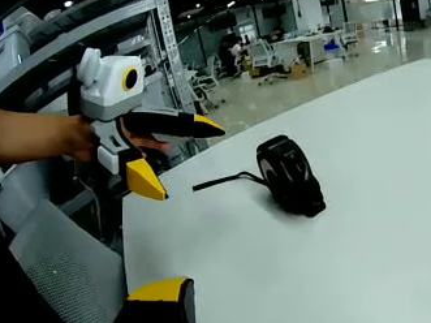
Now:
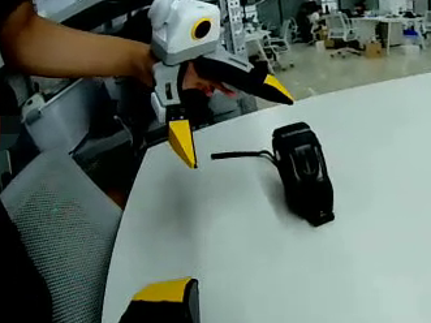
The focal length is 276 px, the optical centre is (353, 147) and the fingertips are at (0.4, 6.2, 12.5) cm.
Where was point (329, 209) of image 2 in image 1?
[320, 199]
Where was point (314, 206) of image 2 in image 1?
[307, 201]
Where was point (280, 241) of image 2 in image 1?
[280, 242]
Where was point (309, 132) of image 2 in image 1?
[289, 141]
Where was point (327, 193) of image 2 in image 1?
[315, 188]
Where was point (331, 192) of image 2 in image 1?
[318, 186]
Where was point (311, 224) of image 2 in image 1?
[308, 216]
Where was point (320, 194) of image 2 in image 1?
[310, 190]
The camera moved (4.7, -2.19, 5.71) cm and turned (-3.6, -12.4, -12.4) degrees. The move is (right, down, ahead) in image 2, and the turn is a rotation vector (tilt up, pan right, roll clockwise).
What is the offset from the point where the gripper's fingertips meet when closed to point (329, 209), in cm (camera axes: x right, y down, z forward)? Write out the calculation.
In image 1: (320, 199)
Lens distortion: small
With the camera's turn undone = (320, 199) rotated by (3.6, 12.4, 12.4) degrees = (371, 179)
Disparity in x = 371 - 329 = 42 px
Pixels from centre = 371 - 353 = 18 px
Depth = (focal length * move right - pixels from centre * move ahead) / disparity = (276 * 4.7 - 18 * 5.71) / 42 = (1297.2 - 102.78) / 42 = 1194.42 / 42 = 28.4 cm
Right of the camera = (x - centre x) * depth / focal length = (329 - 353) * 28.4 / 276 = -2.5 cm
Down from the camera = (y - centre y) * depth / focal length = (209 - 147) * 28.4 / 276 = 6.4 cm
Offset = (right, down, depth) - fingertips = (-2.5, 6.4, 28.4) - (0.4, 6.2, 12.5) = (-2.9, 0.2, 15.9) cm
Is that point where the fingertips would close? no
